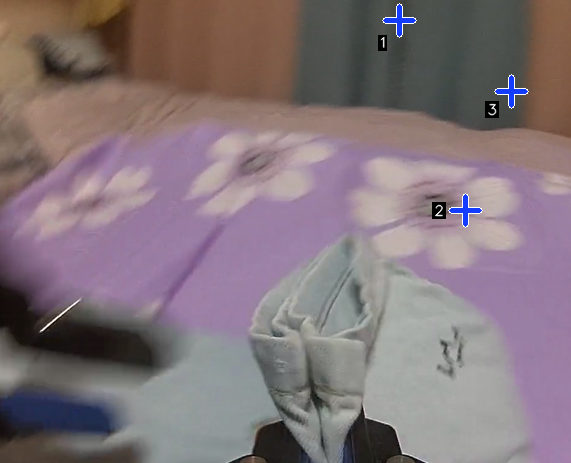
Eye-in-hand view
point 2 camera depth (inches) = 18.7
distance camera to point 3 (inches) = 43.7
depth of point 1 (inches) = 44.8
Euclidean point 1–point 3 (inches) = 18.2
